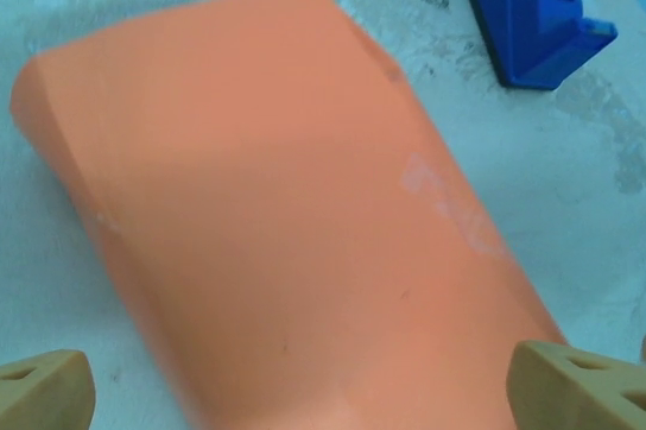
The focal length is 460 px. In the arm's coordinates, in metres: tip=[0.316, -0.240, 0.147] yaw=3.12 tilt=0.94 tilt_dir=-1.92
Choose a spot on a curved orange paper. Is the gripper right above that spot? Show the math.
Curved orange paper: pixel (324, 291)
Going straight down, the gripper lands at: (215, 377)
Error right in the image ~ 0.035 m
Error up in the image ~ 0.029 m
Image right, in the arm's axes = (cos(yaw), sin(yaw)) = (cos(3.12), sin(3.12)) = (-1.000, 0.022)
Image up, in the arm's axes = (-sin(yaw), cos(yaw)) = (-0.022, -1.000)
Move = error right * image right + error up * image up = 0.035 * (-1.000, 0.022) + 0.029 * (-0.022, -1.000) = (-0.036, -0.028) m
Goal = tip + move = (0.316, -0.240) + (-0.036, -0.028) = (0.280, -0.268) m
Distance to move = sqrt((-0.036)**2 + (-0.028)**2) = 0.046 m
Lined up (within 0.02 m)? 0.046 >= 0.02, so no
